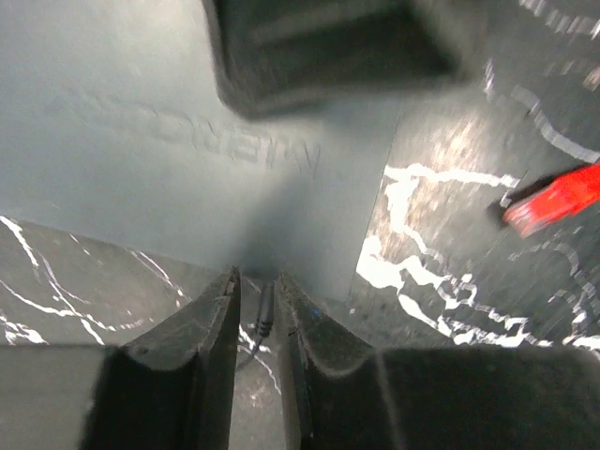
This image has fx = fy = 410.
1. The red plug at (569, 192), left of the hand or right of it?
right
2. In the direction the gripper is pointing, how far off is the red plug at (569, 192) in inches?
1.1
